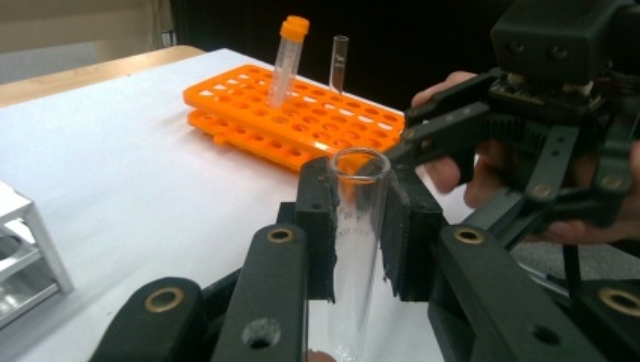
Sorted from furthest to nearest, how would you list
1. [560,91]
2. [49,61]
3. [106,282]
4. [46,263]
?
1. [49,61]
2. [106,282]
3. [46,263]
4. [560,91]

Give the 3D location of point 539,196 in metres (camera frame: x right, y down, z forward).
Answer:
(0.084, 0.006, 0.125)

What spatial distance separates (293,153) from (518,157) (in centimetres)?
20.2

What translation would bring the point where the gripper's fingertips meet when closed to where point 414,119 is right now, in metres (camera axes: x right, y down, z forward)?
(0.044, -0.037, 0.076)

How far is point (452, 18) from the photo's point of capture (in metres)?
0.910

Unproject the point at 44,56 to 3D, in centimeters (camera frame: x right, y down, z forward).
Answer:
(-112.0, -50.7, 132.3)

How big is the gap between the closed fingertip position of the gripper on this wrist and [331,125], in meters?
0.225

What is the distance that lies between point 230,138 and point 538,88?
0.263m

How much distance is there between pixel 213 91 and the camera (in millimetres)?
346

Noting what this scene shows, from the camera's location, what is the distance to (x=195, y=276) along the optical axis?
0.226 metres

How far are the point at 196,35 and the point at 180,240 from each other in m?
1.396

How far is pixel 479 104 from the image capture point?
0.177 metres

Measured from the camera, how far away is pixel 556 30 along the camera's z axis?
0.145 m

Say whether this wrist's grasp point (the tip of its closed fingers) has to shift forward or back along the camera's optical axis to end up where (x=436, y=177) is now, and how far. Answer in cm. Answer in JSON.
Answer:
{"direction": "forward", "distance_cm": 7.4}

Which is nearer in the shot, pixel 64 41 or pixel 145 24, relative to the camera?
pixel 64 41

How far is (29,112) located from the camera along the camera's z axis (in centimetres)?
34.4

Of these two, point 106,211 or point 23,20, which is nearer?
point 106,211

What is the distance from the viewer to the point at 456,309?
0.071 m

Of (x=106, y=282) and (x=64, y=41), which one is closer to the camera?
(x=106, y=282)

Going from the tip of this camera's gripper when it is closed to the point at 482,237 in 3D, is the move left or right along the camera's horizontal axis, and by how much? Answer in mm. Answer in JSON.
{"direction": "right", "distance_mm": 26}

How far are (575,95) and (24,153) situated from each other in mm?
413

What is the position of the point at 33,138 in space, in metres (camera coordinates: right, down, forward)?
(-0.275, -0.041, 0.312)

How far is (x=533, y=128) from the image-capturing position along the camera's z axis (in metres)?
0.162

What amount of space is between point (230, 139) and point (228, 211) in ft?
0.291

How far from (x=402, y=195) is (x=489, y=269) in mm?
27

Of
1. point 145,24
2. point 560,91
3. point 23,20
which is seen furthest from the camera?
point 145,24

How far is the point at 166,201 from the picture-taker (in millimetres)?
278
